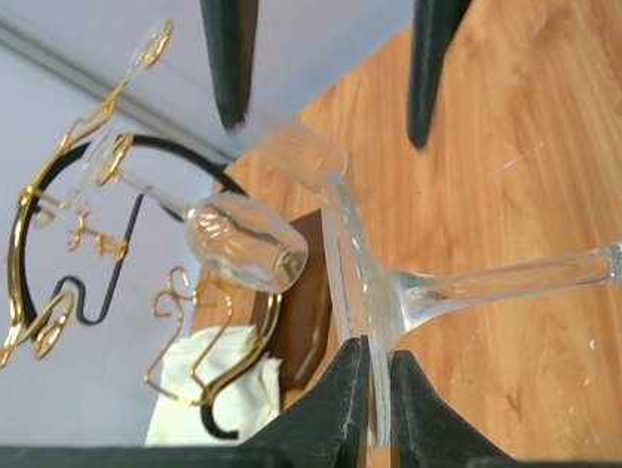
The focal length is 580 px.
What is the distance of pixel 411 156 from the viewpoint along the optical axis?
24.30 inches

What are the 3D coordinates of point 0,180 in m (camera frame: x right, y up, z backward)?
(-0.394, 0.066, -0.799)

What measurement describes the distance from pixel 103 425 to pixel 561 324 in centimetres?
59.5

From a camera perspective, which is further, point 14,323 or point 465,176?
point 465,176

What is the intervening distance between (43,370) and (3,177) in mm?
257

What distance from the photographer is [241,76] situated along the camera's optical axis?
13.5cm

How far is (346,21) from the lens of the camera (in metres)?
0.814

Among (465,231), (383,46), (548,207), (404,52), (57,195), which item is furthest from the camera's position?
(383,46)

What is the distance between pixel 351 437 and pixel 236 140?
38.20 inches

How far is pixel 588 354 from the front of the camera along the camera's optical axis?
37.1 centimetres

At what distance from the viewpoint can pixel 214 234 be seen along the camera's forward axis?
0.472 meters

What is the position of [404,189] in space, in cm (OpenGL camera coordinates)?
(9.8, 4.6, -60.4)

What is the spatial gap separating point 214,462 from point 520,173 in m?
0.497

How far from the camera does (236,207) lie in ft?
1.569

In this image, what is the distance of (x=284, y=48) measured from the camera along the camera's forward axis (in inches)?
33.83

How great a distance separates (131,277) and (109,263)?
36mm

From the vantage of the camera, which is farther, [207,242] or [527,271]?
[207,242]

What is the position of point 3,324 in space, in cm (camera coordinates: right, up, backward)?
(-36.3, -10.9, -72.8)

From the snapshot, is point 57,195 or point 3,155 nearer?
point 57,195

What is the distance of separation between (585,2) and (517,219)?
21.7 cm

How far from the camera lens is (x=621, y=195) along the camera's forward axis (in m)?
0.404

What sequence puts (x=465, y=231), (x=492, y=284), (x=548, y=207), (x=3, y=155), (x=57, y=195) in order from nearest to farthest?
(x=492, y=284) < (x=548, y=207) < (x=465, y=231) < (x=57, y=195) < (x=3, y=155)

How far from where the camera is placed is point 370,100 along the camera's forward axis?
0.732m
